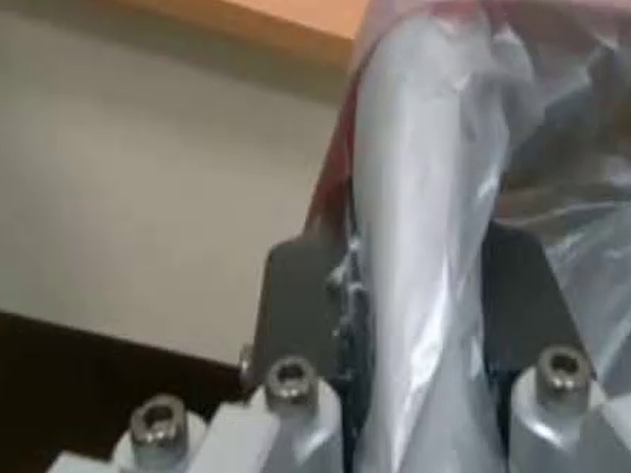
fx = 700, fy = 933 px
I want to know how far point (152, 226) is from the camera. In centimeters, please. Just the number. 39.4
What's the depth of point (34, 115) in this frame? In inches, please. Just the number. 14.4
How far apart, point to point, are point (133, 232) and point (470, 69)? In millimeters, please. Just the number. 305
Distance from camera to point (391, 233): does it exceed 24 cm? No.
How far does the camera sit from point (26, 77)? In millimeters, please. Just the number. 359
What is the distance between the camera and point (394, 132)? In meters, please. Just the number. 0.112
